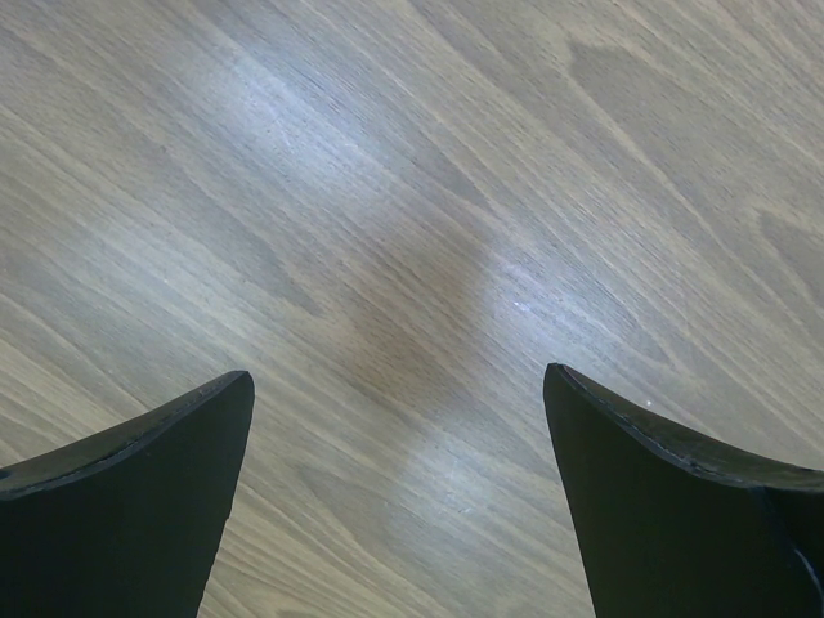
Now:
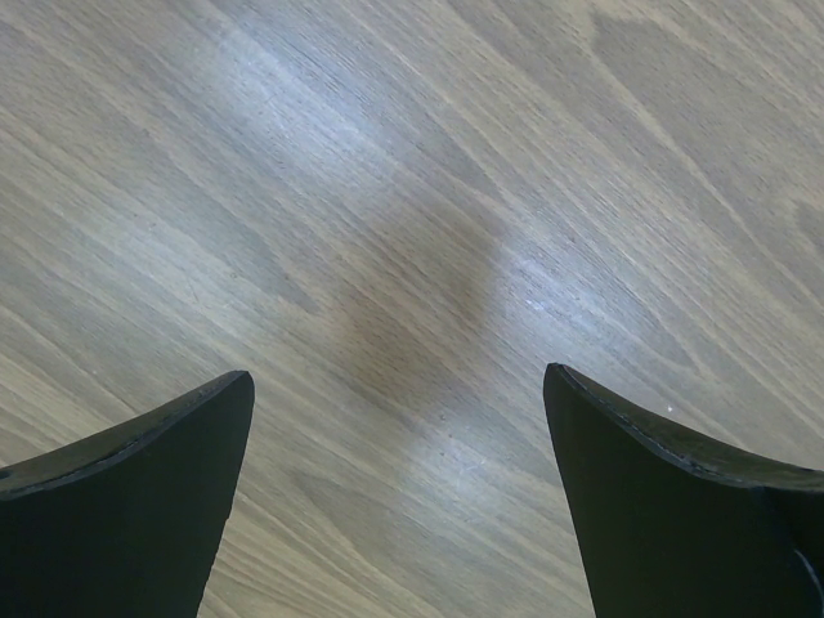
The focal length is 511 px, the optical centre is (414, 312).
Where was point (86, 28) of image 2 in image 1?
[111, 56]
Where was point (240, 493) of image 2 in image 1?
[246, 487]
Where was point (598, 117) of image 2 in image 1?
[576, 134]
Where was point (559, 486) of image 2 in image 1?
[552, 479]
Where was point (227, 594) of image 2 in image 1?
[232, 584]
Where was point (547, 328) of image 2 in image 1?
[533, 328]
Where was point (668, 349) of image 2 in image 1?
[646, 347]
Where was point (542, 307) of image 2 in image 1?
[528, 308]
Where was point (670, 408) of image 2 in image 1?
[649, 402]
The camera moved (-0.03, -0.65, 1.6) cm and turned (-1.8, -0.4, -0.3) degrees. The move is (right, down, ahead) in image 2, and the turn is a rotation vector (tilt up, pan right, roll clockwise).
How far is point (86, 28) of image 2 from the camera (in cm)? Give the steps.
In image 1: (111, 56)
Lens distortion: small
Without the rotation = (111, 56) rotated by (1.8, 0.4, 0.3) degrees = (112, 35)
Shift in x = 112 − 86 = 26 px
Pixels from centre = 112 − 414 = -302 px
Depth = (focal length × move right − pixels from centre × move ahead) / shift = (511 × (-0.03) − (-302) × 1.6) / 26 = (-15.33 − (-483.2)) / 26 = 467.87 / 26 = 18.0 cm
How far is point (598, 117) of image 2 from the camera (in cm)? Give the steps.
In image 1: (576, 134)
Lens distortion: small
Without the rotation = (576, 134) rotated by (1.8, 0.4, 0.3) degrees = (583, 116)
Shift in x = 583 − 598 = -15 px
Pixels from centre = 583 − 414 = 169 px
Depth = (focal length × move right − pixels from centre × move ahead) / shift = (511 × (-0.03) − 169 × 1.6) / (-15) = (-15.33 − 270.4) / (-15) = -285.73 / (-15) = 19.0 cm
